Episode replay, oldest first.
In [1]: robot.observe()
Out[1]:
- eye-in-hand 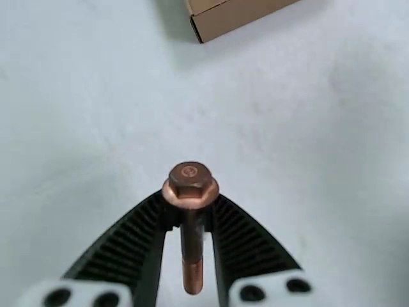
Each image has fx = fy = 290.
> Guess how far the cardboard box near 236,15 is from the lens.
10.9 in
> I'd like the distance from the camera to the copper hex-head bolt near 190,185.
4.5 in
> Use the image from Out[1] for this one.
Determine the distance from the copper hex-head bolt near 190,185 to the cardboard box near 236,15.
8.7 in
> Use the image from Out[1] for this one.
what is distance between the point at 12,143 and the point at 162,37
8.5 in
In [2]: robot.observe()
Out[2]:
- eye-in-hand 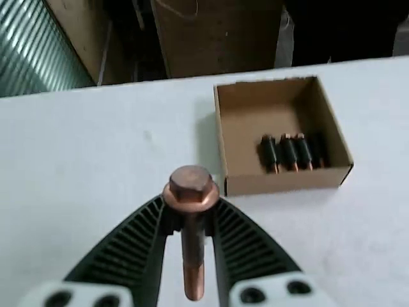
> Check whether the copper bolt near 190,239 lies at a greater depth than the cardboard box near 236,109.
no
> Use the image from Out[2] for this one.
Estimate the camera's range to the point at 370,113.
17.5 in
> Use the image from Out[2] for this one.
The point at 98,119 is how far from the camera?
18.9 in
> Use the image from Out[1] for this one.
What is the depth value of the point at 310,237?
10.2 in
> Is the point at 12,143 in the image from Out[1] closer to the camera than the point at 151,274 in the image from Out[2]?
no
